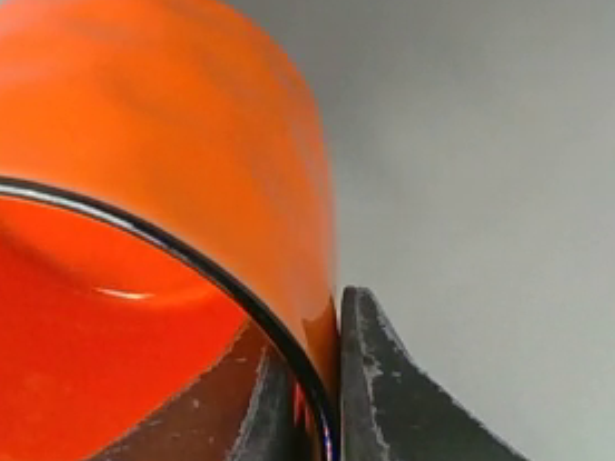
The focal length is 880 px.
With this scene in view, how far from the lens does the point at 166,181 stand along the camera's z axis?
10.5 centimetres

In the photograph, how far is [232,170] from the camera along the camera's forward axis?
117 millimetres

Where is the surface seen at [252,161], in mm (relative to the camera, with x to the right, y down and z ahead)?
(-7, -10, 122)

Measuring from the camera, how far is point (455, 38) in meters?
0.189

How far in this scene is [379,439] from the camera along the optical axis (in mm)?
85

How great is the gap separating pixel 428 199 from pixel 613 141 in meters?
0.048

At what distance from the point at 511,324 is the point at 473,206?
0.115ft

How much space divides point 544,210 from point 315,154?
0.073m

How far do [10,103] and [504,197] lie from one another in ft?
0.418

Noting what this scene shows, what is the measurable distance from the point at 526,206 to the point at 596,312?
0.033 metres

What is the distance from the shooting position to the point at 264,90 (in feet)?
0.458

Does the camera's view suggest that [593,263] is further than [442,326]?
No

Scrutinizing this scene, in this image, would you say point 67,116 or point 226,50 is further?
point 226,50

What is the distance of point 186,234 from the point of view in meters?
0.101

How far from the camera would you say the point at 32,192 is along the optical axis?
0.097 m

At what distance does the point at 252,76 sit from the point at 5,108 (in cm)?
4.3

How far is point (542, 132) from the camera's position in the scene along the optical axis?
7.54 inches

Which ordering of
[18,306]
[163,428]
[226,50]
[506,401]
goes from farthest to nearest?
[506,401], [18,306], [226,50], [163,428]

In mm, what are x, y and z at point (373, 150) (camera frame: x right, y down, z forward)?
(16, -20, 214)

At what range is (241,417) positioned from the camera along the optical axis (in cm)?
9.1

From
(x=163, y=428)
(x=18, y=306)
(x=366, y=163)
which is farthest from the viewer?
(x=366, y=163)

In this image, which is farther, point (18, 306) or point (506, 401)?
point (506, 401)

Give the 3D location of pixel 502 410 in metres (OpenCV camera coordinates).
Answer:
(0.054, 0.050, 0.241)
